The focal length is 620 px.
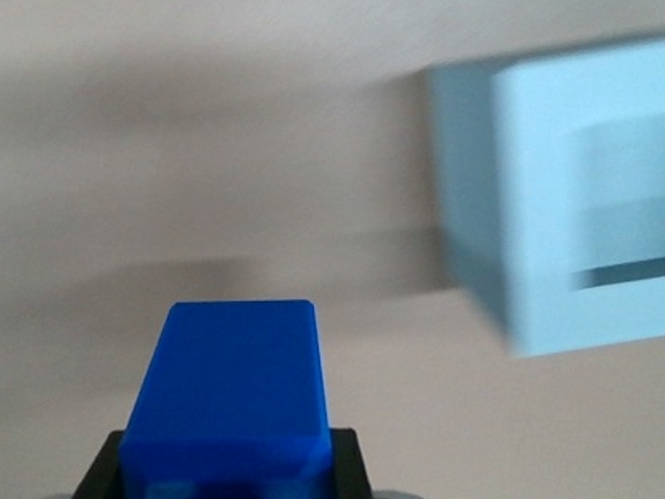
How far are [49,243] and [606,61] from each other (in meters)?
0.21

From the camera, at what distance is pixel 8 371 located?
26.2 cm

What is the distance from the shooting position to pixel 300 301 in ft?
0.65

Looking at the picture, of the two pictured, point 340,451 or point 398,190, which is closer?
point 340,451

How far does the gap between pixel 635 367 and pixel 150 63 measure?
0.25 metres

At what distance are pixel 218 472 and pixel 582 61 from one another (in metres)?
0.14

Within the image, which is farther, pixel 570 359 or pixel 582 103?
pixel 570 359

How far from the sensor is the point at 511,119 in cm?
18.1

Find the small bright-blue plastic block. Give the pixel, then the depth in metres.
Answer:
(229, 432), 0.134 metres

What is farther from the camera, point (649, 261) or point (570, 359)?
point (570, 359)

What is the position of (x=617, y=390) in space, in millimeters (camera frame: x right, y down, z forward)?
(131, 65, 300)

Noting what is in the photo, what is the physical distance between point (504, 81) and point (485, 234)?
0.174ft

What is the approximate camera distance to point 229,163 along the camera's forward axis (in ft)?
0.82

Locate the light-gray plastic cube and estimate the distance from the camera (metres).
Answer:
(623, 190), 0.198 metres

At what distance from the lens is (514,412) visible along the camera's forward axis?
0.973 ft

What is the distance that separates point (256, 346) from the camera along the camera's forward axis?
0.560ft

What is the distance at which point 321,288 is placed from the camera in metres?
0.27

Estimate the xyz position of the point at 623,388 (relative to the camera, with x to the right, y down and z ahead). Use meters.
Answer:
(0.133, 0.064, 0.300)

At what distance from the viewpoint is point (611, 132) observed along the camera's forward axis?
0.626ft
